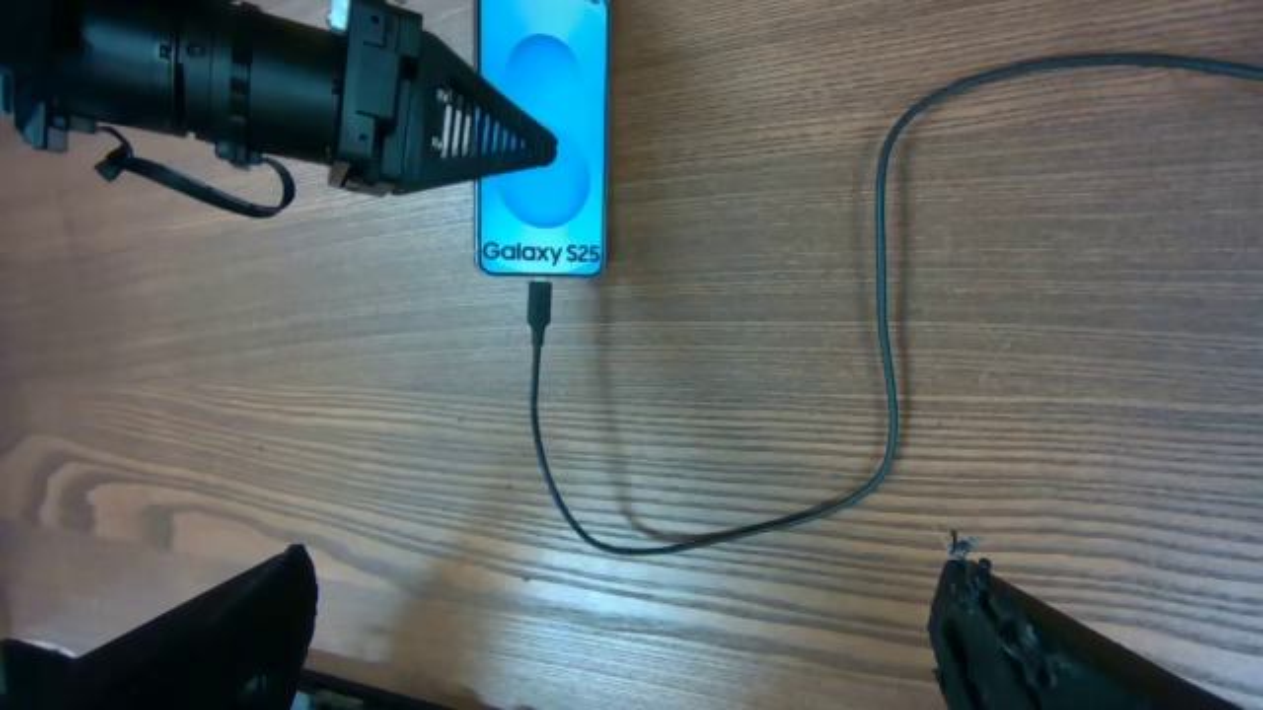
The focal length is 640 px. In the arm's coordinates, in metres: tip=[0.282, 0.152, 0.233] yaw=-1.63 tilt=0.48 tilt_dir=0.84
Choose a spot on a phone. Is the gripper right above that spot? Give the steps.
Phone: at (541, 219)
Spot straight below the gripper: (814, 361)
Offset right in the picture ≈ -0.143 m
Offset up in the picture ≈ 0.072 m
Picture right, in the arm's axes = (cos(yaw), sin(yaw)) = (cos(-1.63), sin(-1.63)) = (-0.059, -0.998)
Picture up, in the arm's axes = (-sin(yaw), cos(yaw)) = (0.998, -0.059)
Move = offset right * picture right + offset up * picture up = -0.143 * (-0.059, -0.998) + 0.072 * (0.998, -0.059) = (0.080, 0.138) m
Goal = tip + move = (0.282, 0.152) + (0.080, 0.138) = (0.362, 0.290) m
Distance to move = sqrt(0.080^2 + 0.138^2) = 0.160 m
Lined up (within 0.02 m)? 0.160 >= 0.02, so no
